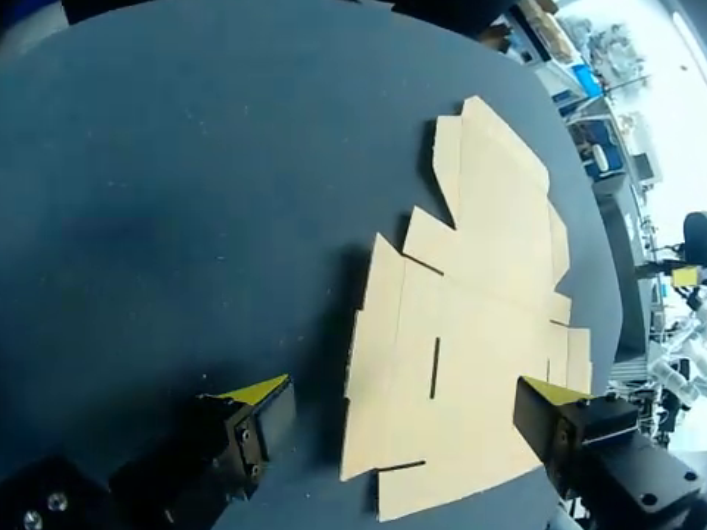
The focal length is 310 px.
Is the point at (250, 470) in excess of 6.6 inches from the lens? No.
Is the point at (582, 102) in excess of 220 inches from the lens? No.
Is the point at (537, 134) in excess of 40 inches from the lens? No.
